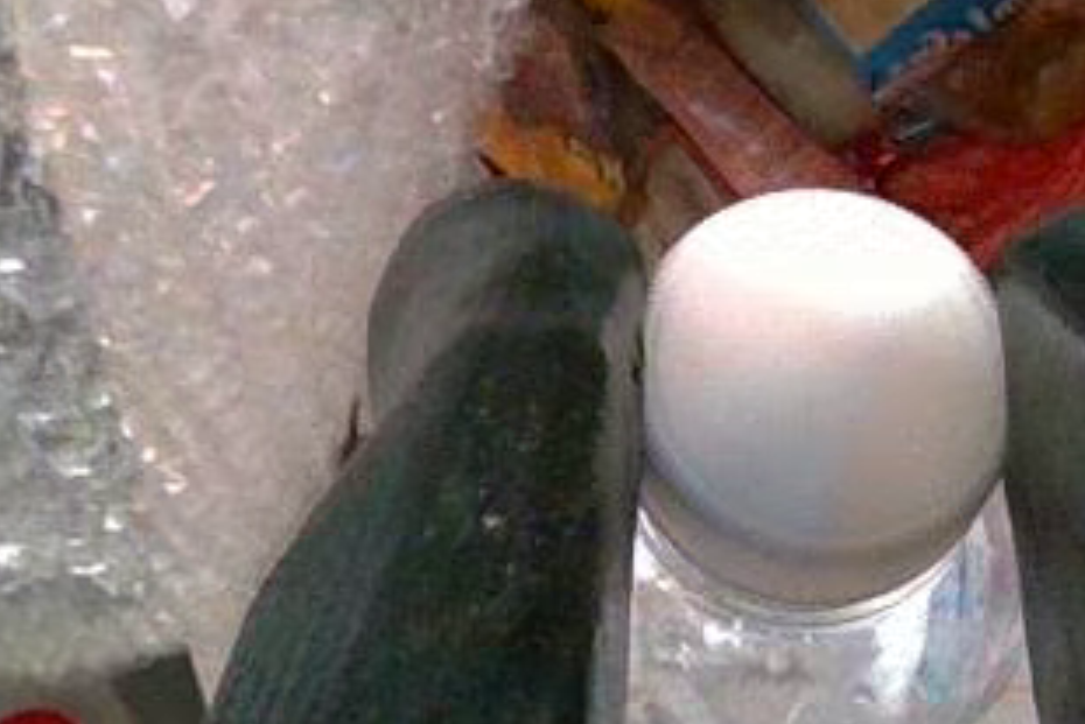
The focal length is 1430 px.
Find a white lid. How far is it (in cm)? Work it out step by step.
Location: (824, 375)
Edges: (824, 194), (824, 603)
Size in the image = 603 - 194 = 409 px
True size ≈ 2.7 cm
Distance from the camera = focal length · true size / size in the image = 1430 · 2.7 / 409 = 9.4 cm
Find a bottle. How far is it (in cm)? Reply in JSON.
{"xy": [887, 400], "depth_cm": 9.1}
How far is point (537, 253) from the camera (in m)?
0.09
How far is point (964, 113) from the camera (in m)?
0.53
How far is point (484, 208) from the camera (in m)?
0.10
